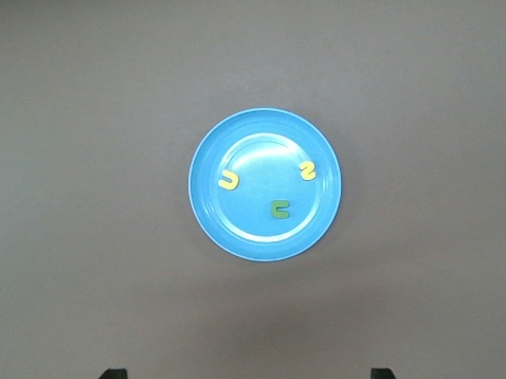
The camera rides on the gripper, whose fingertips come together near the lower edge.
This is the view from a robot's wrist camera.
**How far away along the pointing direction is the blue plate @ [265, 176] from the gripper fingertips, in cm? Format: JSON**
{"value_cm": 39.2}

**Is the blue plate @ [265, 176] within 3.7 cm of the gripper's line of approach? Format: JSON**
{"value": false}

